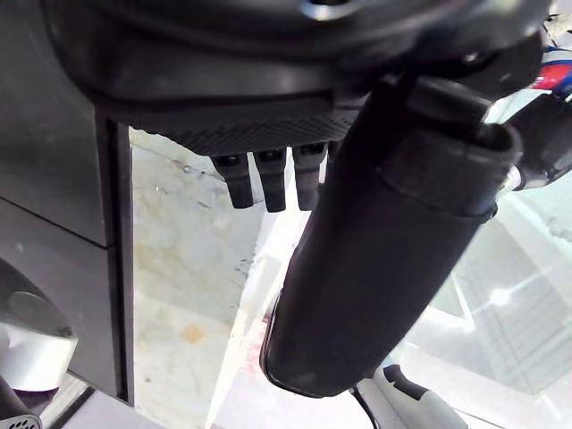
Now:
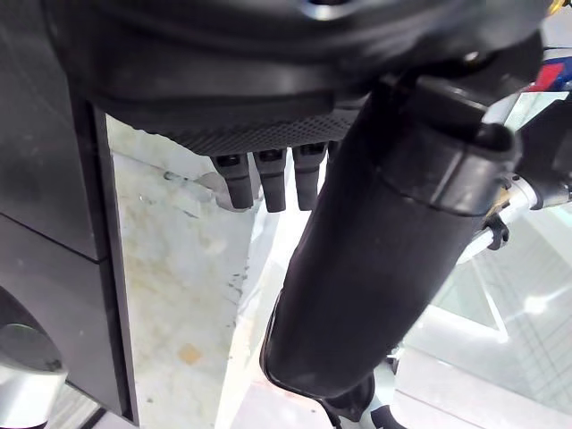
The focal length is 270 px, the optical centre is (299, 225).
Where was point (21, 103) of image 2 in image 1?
[40, 93]
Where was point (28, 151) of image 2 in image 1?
[41, 139]
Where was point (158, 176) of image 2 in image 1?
[176, 169]
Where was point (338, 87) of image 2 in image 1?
on the gripper
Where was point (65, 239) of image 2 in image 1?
[73, 225]
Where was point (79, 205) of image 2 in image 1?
[93, 192]
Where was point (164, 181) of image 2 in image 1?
[181, 174]
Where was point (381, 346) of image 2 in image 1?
on the gripper
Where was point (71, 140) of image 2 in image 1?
[91, 132]
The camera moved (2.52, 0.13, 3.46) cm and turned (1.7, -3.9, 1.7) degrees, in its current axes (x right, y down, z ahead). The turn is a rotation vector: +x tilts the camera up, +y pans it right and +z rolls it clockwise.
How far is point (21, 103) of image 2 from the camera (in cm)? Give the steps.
In image 1: (40, 93)
Lens distortion: small
Without the rotation = (40, 93) rotated by (-1.7, 3.9, -1.7) degrees = (73, 117)
Parallax in x = 73 - 21 = 52 px
Pixels from centre = 73 - 299 = -226 px
Depth = (focal length × move right - pixels from centre × move ahead) / parallax = (270 × 2.52 - (-226) × 3.46) / 52 = (680.4 - (-781.96)) / 52 = 1462.36 / 52 = 28.1 cm
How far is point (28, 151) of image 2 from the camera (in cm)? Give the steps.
In image 1: (41, 139)
Lens distortion: small
Without the rotation = (41, 139) rotated by (-1.7, 3.9, -1.7) degrees = (74, 159)
Parallax in x = 74 - 28 = 46 px
Pixels from centre = 74 - 299 = -225 px
Depth = (focal length × move right - pixels from centre × move ahead) / parallax = (270 × 2.52 - (-225) × 3.46) / 46 = (680.4 - (-778.5)) / 46 = 1458.9 / 46 = 31.7 cm
